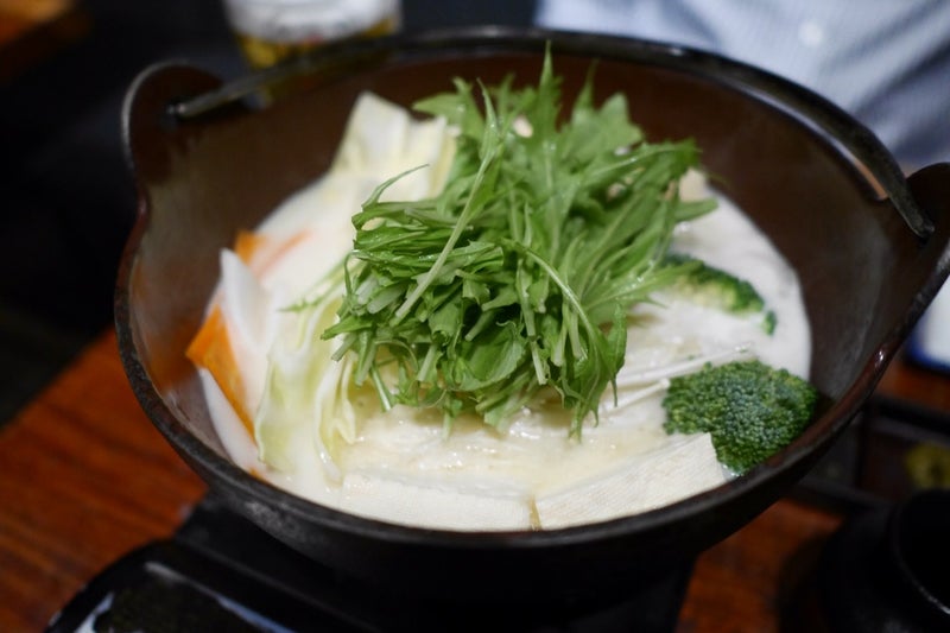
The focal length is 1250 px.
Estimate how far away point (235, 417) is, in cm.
41.6
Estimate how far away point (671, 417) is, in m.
0.42
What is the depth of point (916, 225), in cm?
38.0
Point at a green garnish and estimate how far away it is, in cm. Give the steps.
Location: (515, 254)
Endpoints: (380, 397), (637, 130)
Size in the image = √((637 − 380)² + (397 − 130)²) = 371 px
Physical size ≈ 12.1 cm
Distance = focal length × physical size / size in the image = 1250 × 12.1 / 371 = 40.8 cm
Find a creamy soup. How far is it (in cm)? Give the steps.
Location: (474, 451)
Endpoints: (198, 337), (802, 375)
Size in the image = √((802 − 198)² + (375 − 337)²) = 605 px
Physical size ≈ 20.3 cm
Distance = focal length × physical size / size in the image = 1250 × 20.3 / 605 = 41.9 cm
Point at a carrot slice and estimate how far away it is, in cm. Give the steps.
Location: (221, 364)
Endpoints: (204, 320), (251, 436)
Size in the image = √((251 − 204)² + (436 − 320)²) = 125 px
Physical size ≈ 4.3 cm
Distance = focal length × physical size / size in the image = 1250 × 4.3 / 125 = 43.0 cm
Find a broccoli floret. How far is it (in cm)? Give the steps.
Location: (741, 409)
Endpoints: (663, 406), (814, 412)
Size in the image = √((814 − 663)² + (412 − 406)²) = 151 px
Physical size ≈ 4.9 cm
Distance = focal length × physical size / size in the image = 1250 × 4.9 / 151 = 40.6 cm
